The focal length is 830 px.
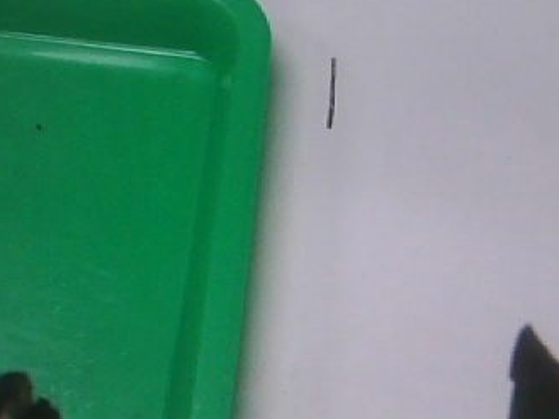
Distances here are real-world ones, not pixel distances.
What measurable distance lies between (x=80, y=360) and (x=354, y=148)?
0.470 feet

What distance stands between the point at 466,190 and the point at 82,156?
0.161 m

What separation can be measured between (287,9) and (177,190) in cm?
11.1

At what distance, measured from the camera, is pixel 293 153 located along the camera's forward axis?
356mm

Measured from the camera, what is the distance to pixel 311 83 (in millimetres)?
373

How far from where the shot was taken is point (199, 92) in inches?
14.41

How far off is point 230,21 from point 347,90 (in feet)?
0.201

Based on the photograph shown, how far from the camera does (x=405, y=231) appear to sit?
1.125 feet

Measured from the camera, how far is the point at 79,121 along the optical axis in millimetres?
354

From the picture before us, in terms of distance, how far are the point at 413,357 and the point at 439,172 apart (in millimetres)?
84

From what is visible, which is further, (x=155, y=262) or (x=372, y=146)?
(x=372, y=146)

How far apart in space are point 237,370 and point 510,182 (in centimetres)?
14.2

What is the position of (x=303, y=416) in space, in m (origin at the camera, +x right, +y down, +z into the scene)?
(0.009, 0.075, 0.304)

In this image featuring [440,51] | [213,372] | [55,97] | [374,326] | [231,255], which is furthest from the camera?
[440,51]

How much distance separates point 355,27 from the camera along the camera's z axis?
0.391 m

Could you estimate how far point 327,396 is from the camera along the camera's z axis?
1.011ft

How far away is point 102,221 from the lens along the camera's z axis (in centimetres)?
33.3

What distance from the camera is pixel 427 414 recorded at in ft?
1.012

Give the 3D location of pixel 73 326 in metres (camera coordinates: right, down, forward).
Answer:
(-0.077, 0.044, 0.312)

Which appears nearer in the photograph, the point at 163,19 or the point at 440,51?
the point at 163,19

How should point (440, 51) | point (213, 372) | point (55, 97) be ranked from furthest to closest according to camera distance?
1. point (440, 51)
2. point (55, 97)
3. point (213, 372)

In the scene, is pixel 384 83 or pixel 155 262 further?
pixel 384 83

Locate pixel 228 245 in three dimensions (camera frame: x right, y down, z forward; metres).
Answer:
(-0.019, 0.013, 0.303)
